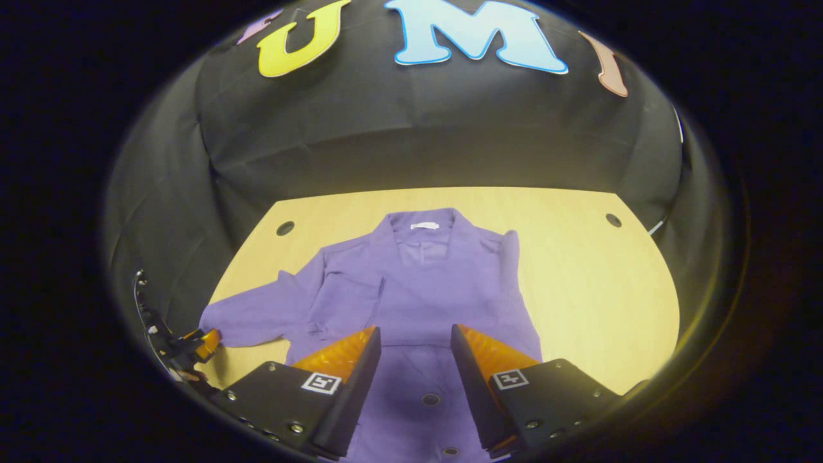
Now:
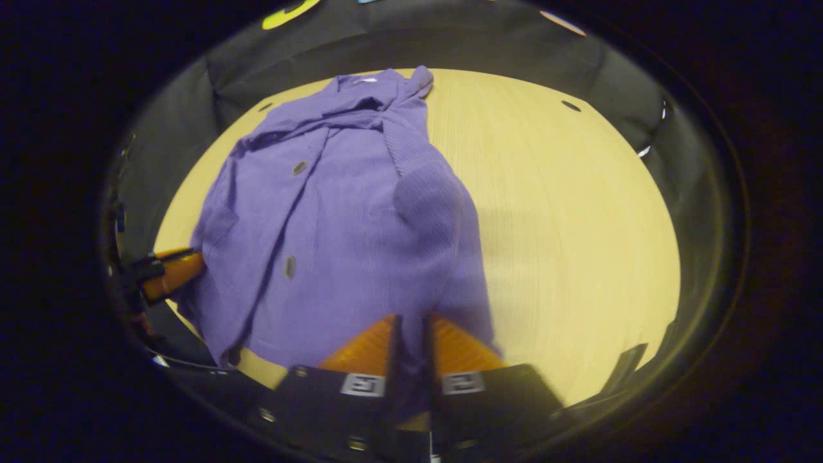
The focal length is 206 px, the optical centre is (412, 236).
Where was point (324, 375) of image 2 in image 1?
on the gripper
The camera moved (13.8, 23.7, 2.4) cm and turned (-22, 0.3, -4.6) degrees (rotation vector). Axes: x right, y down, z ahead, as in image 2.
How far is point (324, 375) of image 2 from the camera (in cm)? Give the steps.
In image 1: it moves with the camera, so can't triangulate
Estimated depth ~ 6.2 cm
